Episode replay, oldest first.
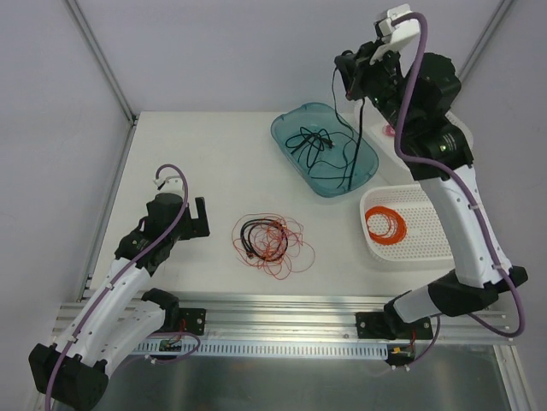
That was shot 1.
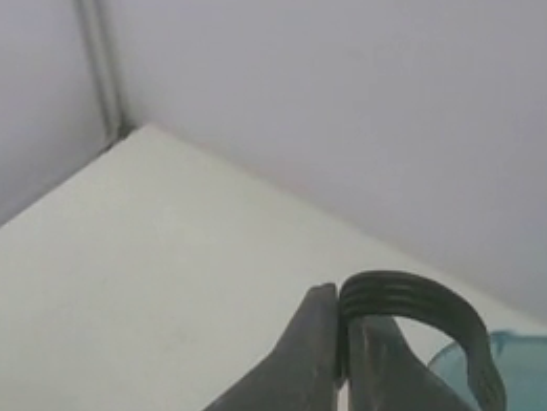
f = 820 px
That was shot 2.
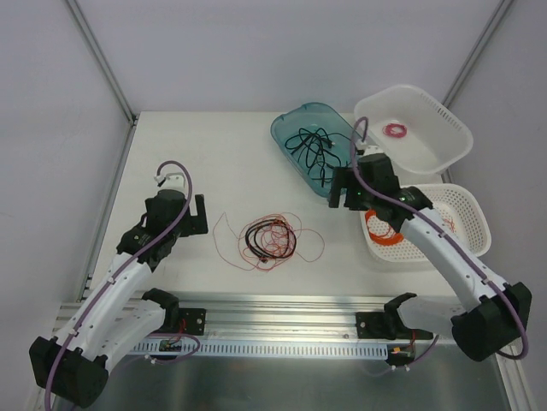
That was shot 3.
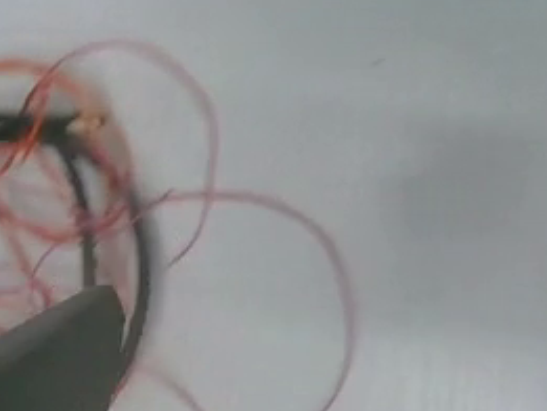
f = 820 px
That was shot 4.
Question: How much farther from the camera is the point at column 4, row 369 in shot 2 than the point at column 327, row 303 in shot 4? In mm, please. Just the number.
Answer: 489

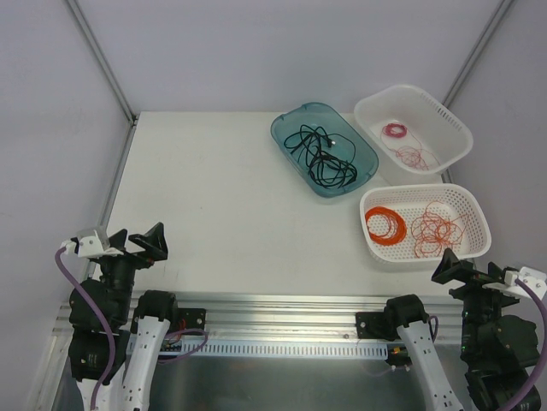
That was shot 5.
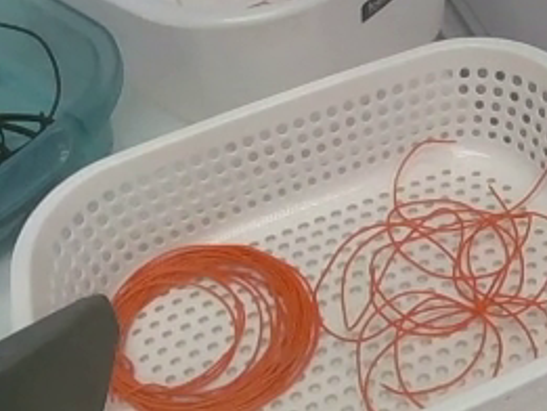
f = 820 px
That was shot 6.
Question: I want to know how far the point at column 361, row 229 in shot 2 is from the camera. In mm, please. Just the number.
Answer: 933

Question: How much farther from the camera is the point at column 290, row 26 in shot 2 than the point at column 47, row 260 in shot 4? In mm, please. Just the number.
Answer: 454

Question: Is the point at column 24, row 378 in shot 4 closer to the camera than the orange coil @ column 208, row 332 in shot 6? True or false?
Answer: true

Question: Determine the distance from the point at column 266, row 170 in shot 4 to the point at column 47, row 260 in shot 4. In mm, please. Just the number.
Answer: 108

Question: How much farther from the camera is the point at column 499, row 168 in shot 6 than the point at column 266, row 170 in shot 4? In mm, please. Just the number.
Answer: 226

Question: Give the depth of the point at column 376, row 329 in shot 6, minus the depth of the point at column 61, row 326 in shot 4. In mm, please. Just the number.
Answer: 372

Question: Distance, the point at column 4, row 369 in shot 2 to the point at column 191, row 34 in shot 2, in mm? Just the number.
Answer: 407

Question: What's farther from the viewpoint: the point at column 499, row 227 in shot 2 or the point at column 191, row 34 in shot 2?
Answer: point at column 191, row 34 in shot 2

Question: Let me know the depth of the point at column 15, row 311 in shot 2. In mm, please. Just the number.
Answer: 873

